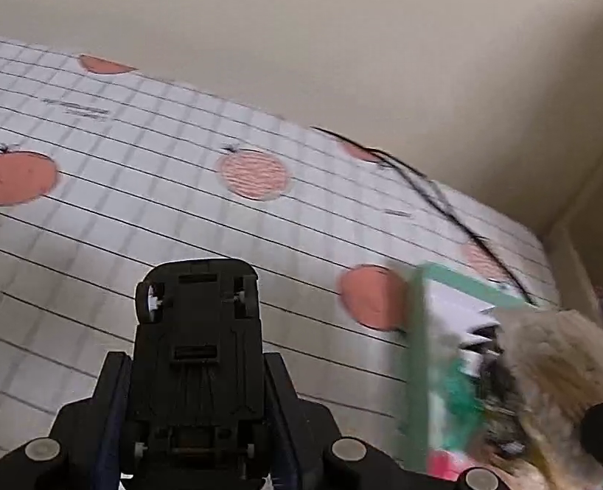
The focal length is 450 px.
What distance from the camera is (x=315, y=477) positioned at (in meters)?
0.074

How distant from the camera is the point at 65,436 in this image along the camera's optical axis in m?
0.073

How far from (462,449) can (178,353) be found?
0.254m

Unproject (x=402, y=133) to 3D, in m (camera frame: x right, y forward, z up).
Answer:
(0.131, 0.553, 0.138)

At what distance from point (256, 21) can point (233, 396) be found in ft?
1.524

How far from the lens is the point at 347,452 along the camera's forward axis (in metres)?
0.078

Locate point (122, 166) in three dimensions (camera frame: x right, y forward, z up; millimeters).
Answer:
(-139, 334, 63)

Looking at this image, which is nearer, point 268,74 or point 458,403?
point 458,403

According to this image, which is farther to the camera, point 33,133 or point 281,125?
point 281,125

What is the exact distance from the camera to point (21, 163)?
293mm

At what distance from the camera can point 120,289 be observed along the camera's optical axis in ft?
0.860

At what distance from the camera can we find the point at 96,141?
341 mm

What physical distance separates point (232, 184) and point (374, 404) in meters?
0.206

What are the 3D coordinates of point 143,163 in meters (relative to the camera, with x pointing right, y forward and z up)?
(-0.126, 0.345, 0.066)

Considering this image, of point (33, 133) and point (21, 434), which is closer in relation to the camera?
point (21, 434)

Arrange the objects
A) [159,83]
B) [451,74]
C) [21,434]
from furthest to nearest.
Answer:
[451,74]
[159,83]
[21,434]

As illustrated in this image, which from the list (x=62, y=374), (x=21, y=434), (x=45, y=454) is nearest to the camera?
(x=45, y=454)

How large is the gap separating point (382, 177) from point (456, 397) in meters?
0.249

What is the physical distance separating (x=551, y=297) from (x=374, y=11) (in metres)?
0.372

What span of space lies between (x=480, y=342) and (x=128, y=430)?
298 mm

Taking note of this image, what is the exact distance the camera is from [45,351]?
0.704 ft

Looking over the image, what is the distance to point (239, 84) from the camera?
518mm

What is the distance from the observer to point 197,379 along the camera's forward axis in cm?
10.1
